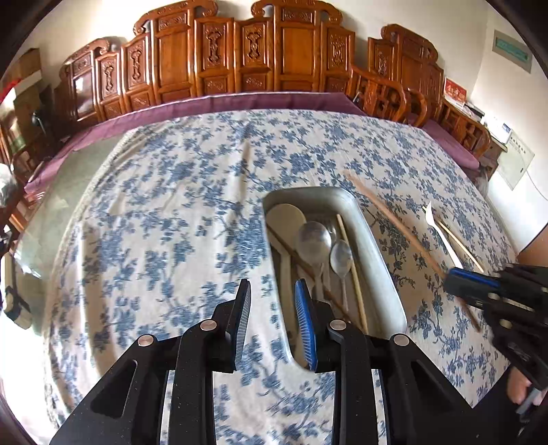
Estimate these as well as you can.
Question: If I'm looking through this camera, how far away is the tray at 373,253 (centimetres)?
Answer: Its depth is about 22.4 centimetres.

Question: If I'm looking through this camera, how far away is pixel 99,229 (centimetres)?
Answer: Its depth is about 27.7 centimetres.

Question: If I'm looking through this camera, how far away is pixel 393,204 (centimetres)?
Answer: Its depth is about 33.6 centimetres.

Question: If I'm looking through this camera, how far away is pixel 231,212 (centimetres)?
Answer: Its depth is about 30.7 centimetres.

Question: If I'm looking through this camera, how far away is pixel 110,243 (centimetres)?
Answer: Its depth is about 26.3 centimetres.

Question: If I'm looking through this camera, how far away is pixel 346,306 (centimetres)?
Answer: Its depth is about 22.9 centimetres.

